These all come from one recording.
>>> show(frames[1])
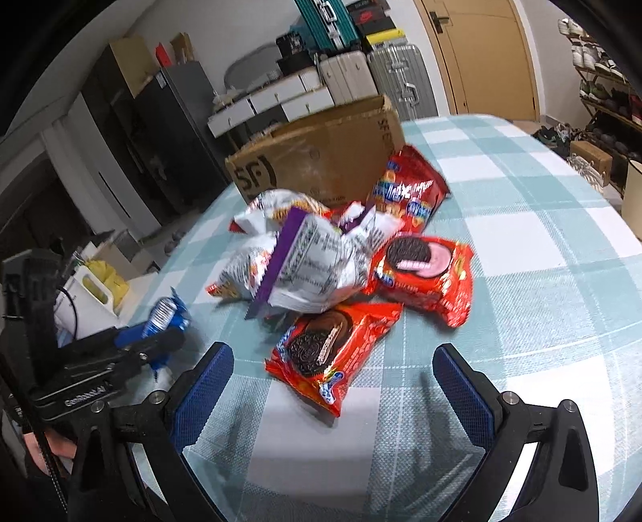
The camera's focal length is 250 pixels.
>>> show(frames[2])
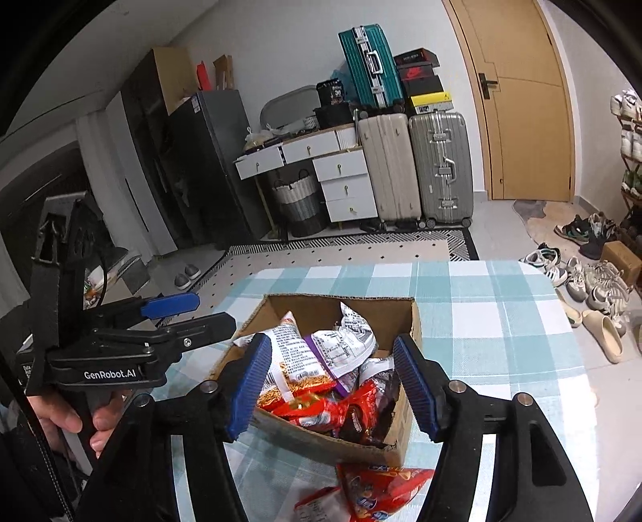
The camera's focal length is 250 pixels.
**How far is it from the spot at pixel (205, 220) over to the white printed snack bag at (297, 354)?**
261.9 cm

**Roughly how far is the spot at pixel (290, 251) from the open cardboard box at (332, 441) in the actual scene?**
180.6 cm

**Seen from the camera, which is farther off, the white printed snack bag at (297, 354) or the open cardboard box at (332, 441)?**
the white printed snack bag

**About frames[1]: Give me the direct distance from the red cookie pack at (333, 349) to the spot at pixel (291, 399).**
5.2 cm

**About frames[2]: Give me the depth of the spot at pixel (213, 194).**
209.5 cm

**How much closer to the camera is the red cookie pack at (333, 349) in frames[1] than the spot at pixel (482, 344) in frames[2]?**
15.7 cm

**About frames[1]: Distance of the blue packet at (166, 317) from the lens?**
17.0 cm

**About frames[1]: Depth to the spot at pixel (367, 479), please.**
9.7 cm

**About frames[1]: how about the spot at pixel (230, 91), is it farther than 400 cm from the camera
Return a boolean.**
false

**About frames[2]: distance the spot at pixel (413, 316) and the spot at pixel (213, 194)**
238.9 cm

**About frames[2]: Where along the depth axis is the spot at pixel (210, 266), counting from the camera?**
221.4 cm

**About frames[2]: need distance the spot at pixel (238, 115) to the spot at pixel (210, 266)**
153.4 cm

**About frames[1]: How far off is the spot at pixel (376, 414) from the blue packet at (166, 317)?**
17.6 cm

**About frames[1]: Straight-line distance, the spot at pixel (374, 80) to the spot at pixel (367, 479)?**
190.4 cm

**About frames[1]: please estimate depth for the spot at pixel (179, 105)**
145.8 cm

